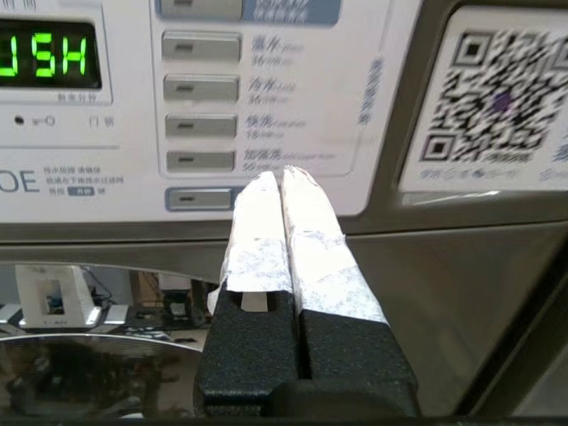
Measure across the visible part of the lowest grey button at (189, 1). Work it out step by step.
Physical size: about 2.9 cm
Opposite edges: (160, 0), (242, 3)
Size in pixels = sqrt((242 - 160)^2 + (3 - 0)^2) = 82 px
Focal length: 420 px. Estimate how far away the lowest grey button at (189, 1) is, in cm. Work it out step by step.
Distance from the camera = focal length * physical size / size in pixels = 420 * 2.9 / 82 = 14.9 cm
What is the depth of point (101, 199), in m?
0.191
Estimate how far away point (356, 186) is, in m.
0.209
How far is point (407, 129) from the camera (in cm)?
19.8
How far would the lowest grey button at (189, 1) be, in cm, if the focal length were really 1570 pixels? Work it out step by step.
Distance from the camera = focal length * physical size / size in pixels = 1570 * 2.9 / 82 = 55.5 cm
